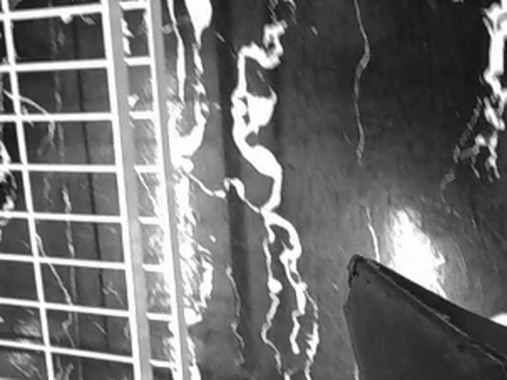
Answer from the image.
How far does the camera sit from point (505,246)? Relative to the camera, point (505,246) sits at a depth of 34.0cm.
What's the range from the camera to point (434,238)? The range from the camera to point (434,238) is 34.7cm.
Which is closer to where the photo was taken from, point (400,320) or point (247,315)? In the depth comparison of point (400,320) and point (247,315), the closer one is point (400,320).
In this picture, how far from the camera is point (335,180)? Relative to the camera, point (335,180) sits at a depth of 35.1cm.
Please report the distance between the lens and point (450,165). From the viewpoint of this photo, point (450,165) is 33.7cm away.
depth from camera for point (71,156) Looking through the camera, point (71,156) is about 38.2cm away.
